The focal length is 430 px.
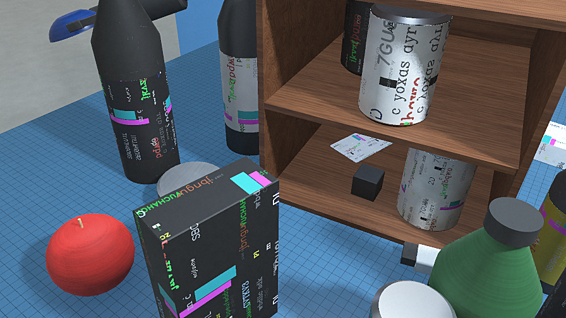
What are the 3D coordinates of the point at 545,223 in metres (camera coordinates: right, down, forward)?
(0.252, 0.062, 0.414)

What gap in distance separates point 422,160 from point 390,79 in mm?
101

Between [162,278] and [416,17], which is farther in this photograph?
[416,17]

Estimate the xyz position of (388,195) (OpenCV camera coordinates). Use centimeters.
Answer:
(13.5, 4.6, 55.0)

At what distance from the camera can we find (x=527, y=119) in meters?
0.425

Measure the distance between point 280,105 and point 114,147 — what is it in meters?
0.304

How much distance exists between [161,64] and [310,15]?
18.7 cm

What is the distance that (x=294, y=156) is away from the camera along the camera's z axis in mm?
610

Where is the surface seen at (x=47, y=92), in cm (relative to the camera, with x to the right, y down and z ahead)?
(-112.5, -31.9, 206.2)

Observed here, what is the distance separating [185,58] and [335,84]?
49.1cm

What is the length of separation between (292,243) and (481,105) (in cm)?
26.0

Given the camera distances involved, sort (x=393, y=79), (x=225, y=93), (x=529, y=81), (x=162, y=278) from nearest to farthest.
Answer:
(x=162, y=278), (x=393, y=79), (x=529, y=81), (x=225, y=93)

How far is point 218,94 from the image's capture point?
77.8cm

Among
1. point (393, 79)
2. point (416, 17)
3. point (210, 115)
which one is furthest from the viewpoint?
point (210, 115)

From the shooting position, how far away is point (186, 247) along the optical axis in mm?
285

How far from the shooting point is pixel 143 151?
54.0 centimetres

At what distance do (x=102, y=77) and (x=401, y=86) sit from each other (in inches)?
13.02

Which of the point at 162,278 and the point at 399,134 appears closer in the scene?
the point at 162,278

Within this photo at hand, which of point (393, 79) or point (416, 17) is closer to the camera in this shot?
point (416, 17)

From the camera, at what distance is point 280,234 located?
502 mm

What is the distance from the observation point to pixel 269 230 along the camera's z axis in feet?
1.124

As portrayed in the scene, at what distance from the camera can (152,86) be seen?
1.641 ft

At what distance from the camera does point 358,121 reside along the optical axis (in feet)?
1.457
